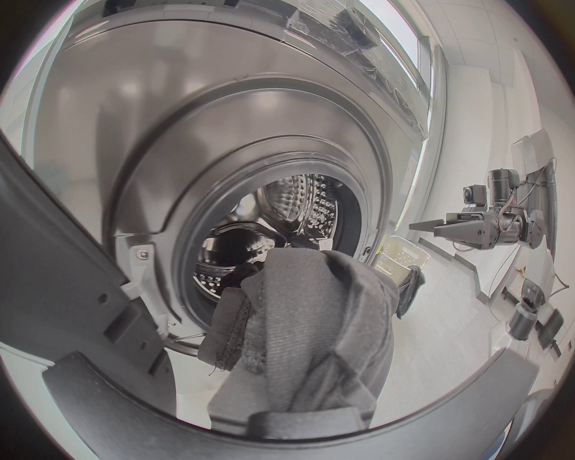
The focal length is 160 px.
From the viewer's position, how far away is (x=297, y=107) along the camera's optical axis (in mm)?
122

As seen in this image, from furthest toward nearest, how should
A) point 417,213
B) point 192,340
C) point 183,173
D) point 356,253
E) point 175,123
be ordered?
point 417,213 > point 356,253 > point 192,340 > point 183,173 > point 175,123

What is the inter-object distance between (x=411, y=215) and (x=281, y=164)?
217.0 cm

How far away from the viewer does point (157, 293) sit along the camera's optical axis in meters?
0.13

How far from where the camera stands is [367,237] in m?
0.30

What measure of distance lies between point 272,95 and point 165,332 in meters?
0.30

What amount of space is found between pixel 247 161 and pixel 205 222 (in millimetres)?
66

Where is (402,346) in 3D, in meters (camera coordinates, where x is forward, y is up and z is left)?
(0.536, -0.578, -0.568)

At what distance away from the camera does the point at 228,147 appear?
115 millimetres

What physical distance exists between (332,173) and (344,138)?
0.149ft

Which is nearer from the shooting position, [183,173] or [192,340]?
[183,173]

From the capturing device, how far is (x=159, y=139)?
0.08m

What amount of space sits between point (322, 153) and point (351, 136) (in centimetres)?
5.0

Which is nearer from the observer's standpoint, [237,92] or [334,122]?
[237,92]

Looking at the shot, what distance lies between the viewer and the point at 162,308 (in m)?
0.14

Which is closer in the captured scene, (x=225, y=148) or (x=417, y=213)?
(x=225, y=148)

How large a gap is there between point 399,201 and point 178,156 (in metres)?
0.40

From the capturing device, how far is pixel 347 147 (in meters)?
0.17

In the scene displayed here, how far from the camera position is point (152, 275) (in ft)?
0.40

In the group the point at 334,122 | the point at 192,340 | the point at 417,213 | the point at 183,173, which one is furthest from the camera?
the point at 417,213

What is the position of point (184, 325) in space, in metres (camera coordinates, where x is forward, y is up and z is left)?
(0.166, -0.131, 0.138)

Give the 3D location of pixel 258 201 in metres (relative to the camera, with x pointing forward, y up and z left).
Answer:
(0.460, 0.080, 0.086)

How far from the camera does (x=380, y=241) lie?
341 millimetres
